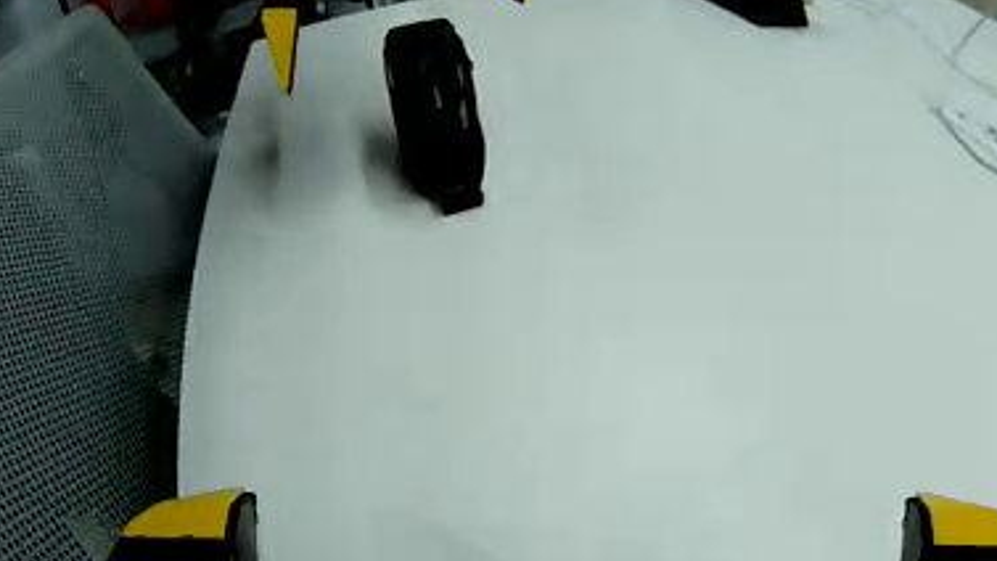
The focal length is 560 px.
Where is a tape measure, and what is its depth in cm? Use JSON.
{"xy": [435, 109], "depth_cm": 30.2}
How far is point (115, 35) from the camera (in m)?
0.28
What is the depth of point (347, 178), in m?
0.31
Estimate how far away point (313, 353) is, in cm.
21.4
